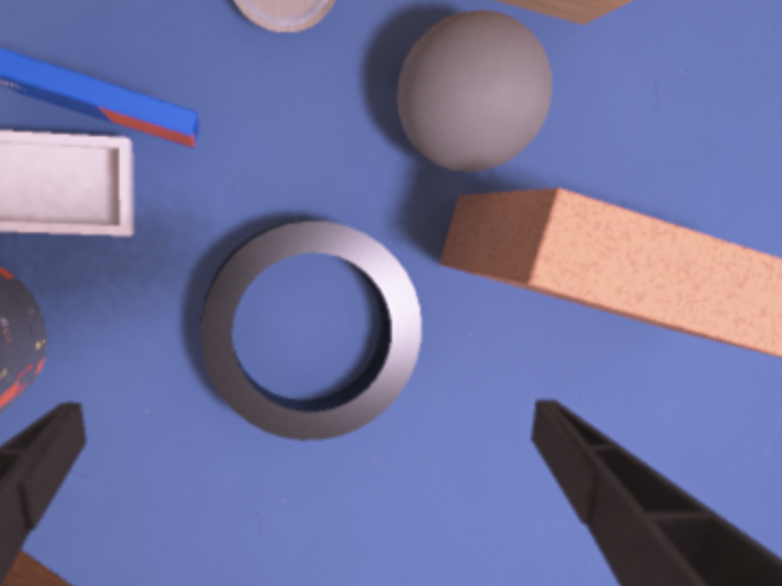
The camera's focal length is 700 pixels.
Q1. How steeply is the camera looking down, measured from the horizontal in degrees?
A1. Approx. 74 deg

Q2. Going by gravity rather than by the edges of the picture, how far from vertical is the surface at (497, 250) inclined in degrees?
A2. Approx. 0 deg

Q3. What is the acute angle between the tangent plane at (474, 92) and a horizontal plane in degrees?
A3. Approx. 22 deg

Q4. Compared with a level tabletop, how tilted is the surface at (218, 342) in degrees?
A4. Approx. 0 deg

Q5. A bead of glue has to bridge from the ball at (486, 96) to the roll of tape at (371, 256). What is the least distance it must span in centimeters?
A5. Approx. 4.4 centimetres

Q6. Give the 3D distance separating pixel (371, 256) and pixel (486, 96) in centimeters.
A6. Approx. 8.6 centimetres

